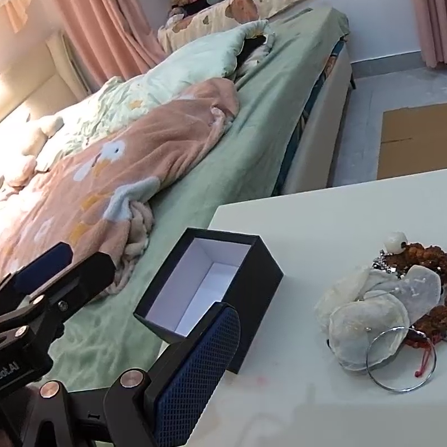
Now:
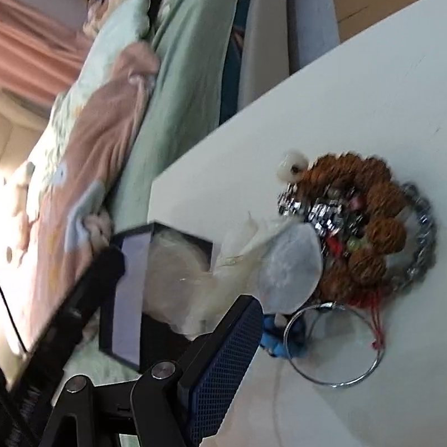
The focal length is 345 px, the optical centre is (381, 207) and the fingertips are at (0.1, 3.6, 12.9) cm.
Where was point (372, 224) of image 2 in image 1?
out of view
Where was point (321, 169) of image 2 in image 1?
[420, 250]
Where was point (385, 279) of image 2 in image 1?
[445, 329]
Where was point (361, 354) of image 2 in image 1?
[407, 378]
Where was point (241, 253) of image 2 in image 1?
[348, 288]
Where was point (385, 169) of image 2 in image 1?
out of view
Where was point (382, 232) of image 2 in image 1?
out of view
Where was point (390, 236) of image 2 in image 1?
out of view
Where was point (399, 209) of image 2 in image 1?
out of view
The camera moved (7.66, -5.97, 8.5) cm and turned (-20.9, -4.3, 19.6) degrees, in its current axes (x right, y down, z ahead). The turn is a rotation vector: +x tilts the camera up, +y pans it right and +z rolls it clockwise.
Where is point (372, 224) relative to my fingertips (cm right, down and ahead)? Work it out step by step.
In image 1: out of view, so can't triangulate
Depth ≈ 16.8 cm
Right of the camera = (x − centre x) × depth / focal length = (372 − 381) × 16.8 / 345 = -0.4 cm
Down from the camera = (y − centre y) × depth / focal length = (224 − 207) × 16.8 / 345 = 0.8 cm
From the fingertips = (right, down, depth) − fingertips = (-0.4, 0.8, 16.8) − (0.1, 3.6, 12.9) = (-0.5, -2.8, 3.9) cm
Between the fingers? no
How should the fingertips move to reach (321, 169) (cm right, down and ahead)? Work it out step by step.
In image 1: (420, 250)
Lens distortion: small
Without the rotation = (420, 250) rotated by (20.9, 4.3, -19.6) degrees = (438, 103)
Disparity in x = 438 − 321 = 117 px
Pixels from centre = 438 − 381 = 57 px
Depth = (focal length × move right − pixels from centre × move ahead) / disparity = (345 × 7.66 − 57 × 8.5) / 117 = (2642.7 − 484.5) / 117 = 2158.2 / 117 = 18.4 cm
Right of the camera = (x − centre x) × depth / focal length = (321 − 381) × 18.4 / 345 = -3.2 cm
Down from the camera = (y − centre y) × depth / focal length = (169 − 207) × 18.4 / 345 = -2.0 cm
From the fingertips = (right, down, depth) − fingertips = (-3.2, -2.0, 18.4) − (0.1, 3.6, 12.9) = (-3.3, -5.6, 5.5) cm
Between the fingers? no
